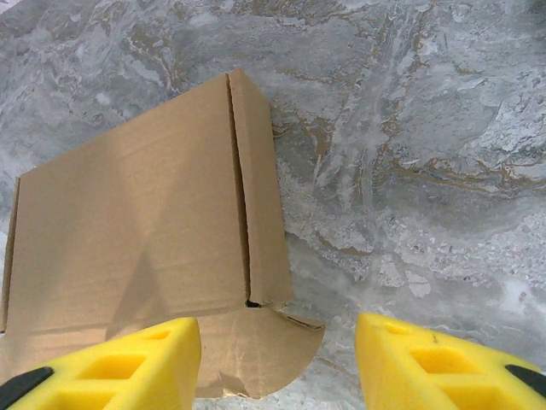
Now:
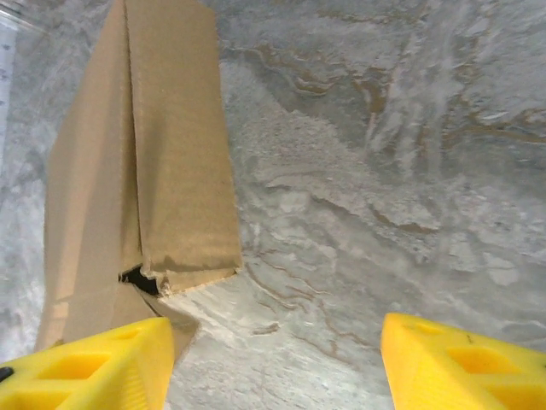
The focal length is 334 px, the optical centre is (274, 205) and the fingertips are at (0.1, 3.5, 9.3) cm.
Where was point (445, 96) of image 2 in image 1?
[376, 144]
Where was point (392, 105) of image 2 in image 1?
[334, 149]
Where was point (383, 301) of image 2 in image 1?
[327, 316]
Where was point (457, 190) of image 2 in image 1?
[385, 220]
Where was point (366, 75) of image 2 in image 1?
[314, 123]
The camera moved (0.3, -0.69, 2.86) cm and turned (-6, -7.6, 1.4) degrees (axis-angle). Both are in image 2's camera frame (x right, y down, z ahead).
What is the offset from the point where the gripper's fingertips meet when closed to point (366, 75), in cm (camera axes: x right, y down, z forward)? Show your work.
In image 1: (314, 123)
Lens distortion: small
Without the rotation = (314, 123) rotated by (6, 7.6, -1.4) degrees = (359, 81)
Disparity in x = 359 − 366 = -7 px, too small to triangulate
Depth ≈ 20.9 cm
Right of the camera = (x − centre x) × depth ÷ focal length = (366 − 274) × 20.9 ÷ 334 = 5.8 cm
Down from the camera = (y − centre y) × depth ÷ focal length = (75 − 205) × 20.9 ÷ 334 = -8.1 cm
Offset = (right, down, depth) − fingertips = (5.8, -8.1, 20.9) − (0.1, 3.5, 9.3) = (5.7, -11.6, 11.6) cm
If I closed now, would that point be between the fingertips? no
